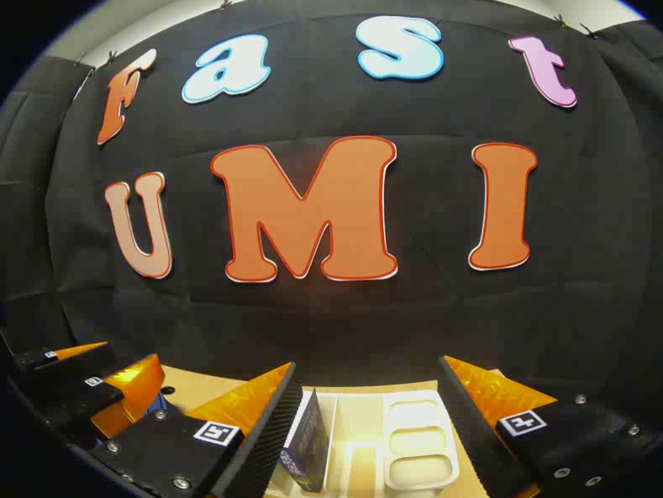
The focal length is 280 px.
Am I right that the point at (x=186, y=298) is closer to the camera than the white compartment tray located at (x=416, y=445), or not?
No.
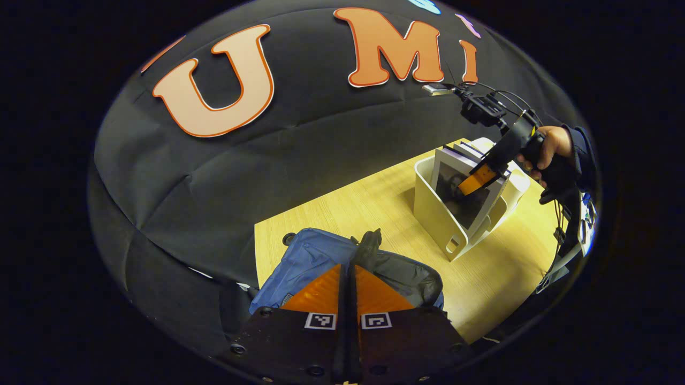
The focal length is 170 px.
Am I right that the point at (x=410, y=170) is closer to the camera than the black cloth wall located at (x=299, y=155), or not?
No.
